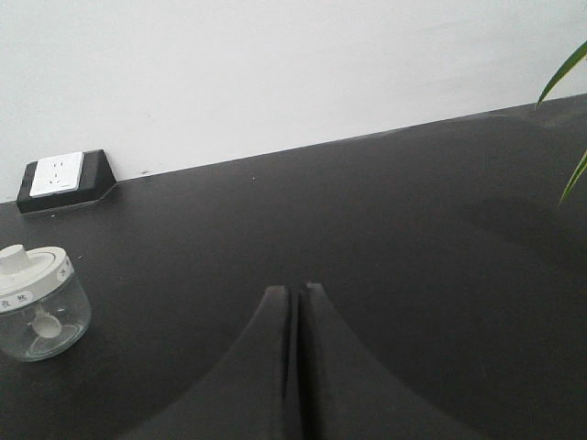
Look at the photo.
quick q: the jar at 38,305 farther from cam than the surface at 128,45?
No
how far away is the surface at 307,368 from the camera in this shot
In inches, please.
3.5 inches
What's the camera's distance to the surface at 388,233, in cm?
50.0 centimetres
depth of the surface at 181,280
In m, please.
0.491 metres
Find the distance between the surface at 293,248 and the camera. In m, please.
0.506 metres
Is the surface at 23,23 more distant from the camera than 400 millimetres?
Yes
